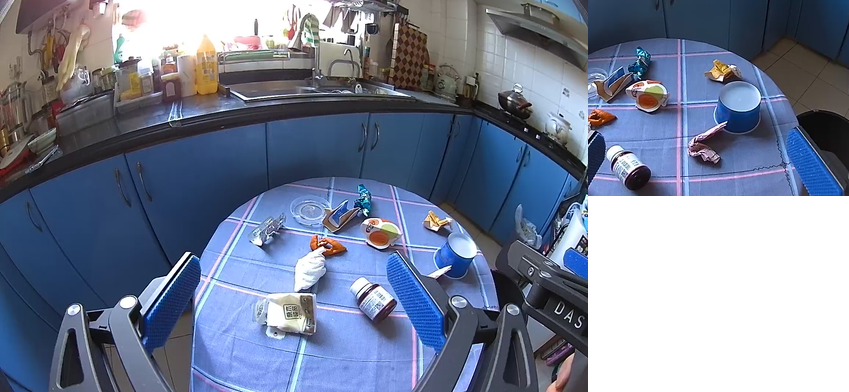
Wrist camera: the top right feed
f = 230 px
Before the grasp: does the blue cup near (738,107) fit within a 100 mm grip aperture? yes
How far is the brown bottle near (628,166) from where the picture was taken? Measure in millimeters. Along the camera's viewing axis, the brown bottle near (628,166) is 280 mm out.
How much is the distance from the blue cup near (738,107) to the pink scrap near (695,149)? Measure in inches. As the crow flies, the blue cup near (738,107) to the pink scrap near (695,149) is 3.7 in.
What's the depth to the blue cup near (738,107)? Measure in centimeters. From where the picture was taken, the blue cup near (738,107) is about 35.2 cm away.
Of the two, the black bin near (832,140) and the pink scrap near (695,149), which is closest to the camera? When the black bin near (832,140) and the pink scrap near (695,149) are compared by distance to the camera, the closer is the pink scrap.
